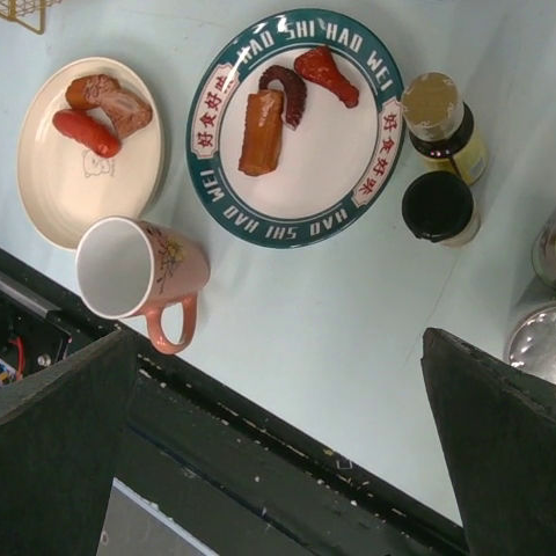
- the mug at 123,249 measured length (mm): 115
- spatial distance the mug at 123,249 to the dark-lidded jar at 444,136 (mm): 274
- the mug at 123,249 - width (mm): 82
- measured depth of the mug at 123,249 (mm): 420
